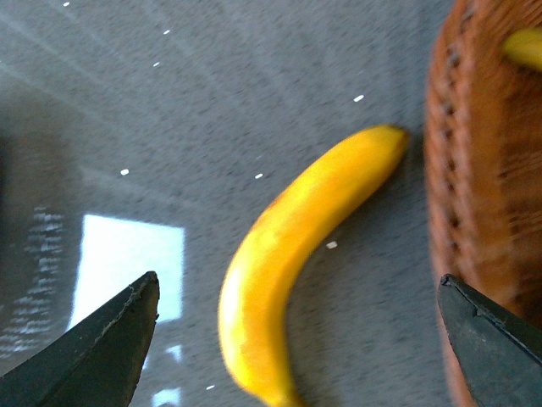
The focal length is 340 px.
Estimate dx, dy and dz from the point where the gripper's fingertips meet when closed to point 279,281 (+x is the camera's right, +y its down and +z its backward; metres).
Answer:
(-0.003, 0.020, -0.094)

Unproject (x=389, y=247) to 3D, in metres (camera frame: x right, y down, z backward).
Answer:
(0.075, 0.025, -0.212)

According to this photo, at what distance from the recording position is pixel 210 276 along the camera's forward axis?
25.8 cm

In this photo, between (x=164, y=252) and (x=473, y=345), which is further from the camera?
(x=164, y=252)

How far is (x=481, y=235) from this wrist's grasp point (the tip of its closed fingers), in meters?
0.11

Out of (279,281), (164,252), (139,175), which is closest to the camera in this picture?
(279,281)

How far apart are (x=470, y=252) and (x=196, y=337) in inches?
7.66

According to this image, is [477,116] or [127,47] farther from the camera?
[127,47]

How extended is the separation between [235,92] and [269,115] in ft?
0.13

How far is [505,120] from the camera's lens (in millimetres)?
166

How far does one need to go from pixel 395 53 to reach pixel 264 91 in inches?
3.87

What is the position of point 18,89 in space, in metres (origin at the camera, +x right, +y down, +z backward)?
(-0.298, -0.139, -0.394)

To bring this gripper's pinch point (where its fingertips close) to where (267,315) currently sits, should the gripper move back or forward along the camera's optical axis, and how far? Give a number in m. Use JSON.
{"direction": "forward", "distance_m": 0.093}

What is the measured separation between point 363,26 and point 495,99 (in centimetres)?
11.6

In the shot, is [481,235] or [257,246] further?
[257,246]

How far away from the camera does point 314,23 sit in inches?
10.13

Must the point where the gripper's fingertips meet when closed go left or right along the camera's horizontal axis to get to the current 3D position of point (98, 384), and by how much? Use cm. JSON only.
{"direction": "left", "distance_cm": 4.4}

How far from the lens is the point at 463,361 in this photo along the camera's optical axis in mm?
89

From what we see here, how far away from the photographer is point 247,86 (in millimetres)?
271

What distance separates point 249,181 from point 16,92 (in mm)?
335

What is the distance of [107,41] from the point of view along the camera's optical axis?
1.138ft

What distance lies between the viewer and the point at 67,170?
0.34 metres

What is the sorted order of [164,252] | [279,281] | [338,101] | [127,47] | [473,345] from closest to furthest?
[473,345] < [279,281] < [338,101] < [164,252] < [127,47]

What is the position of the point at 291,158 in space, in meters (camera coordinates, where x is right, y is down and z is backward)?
(0.015, -0.036, -0.247)

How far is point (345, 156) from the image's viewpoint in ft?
0.63

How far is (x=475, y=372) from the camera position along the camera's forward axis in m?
0.08

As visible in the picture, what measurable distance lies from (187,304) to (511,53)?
258mm
